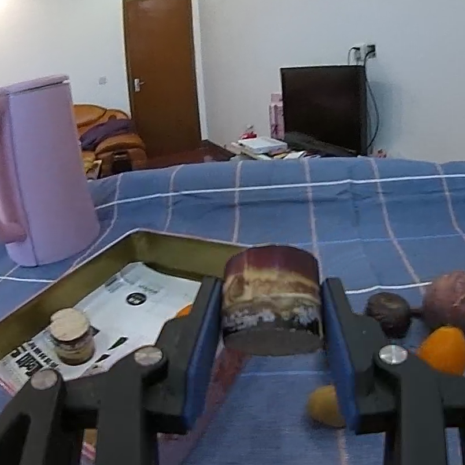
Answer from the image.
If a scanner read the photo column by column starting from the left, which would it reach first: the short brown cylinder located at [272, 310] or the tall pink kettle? The tall pink kettle
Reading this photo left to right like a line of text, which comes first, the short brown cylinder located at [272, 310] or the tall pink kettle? The tall pink kettle
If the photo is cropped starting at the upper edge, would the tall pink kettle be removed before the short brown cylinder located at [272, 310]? Yes
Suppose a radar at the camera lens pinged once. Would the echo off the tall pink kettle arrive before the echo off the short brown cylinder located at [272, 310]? No
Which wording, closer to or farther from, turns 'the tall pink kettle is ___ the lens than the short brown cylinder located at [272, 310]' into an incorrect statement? Closer to
